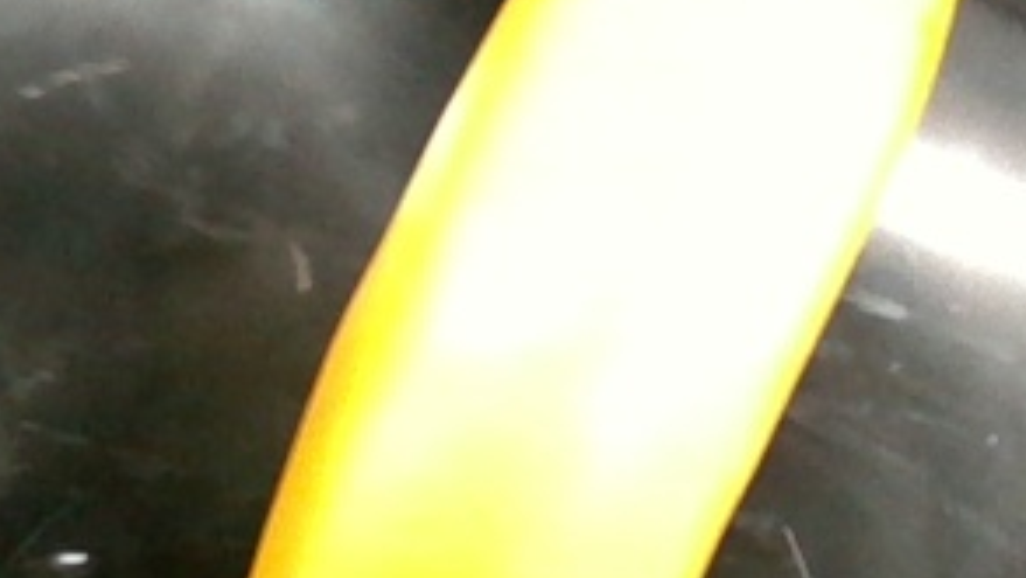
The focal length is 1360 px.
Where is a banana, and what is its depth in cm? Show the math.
Position in the image: (632, 222)
Opposite edges: (310, 408), (718, 532)
Apparent size = √((718 - 310)² + (532 - 408)²) = 426 px
Physical size ≈ 3.5 cm
Distance from the camera = focal length · physical size / apparent size = 1360 · 3.5 / 426 = 11.2 cm
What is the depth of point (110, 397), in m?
0.151
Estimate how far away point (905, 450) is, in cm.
15.0
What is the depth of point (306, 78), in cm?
14.5
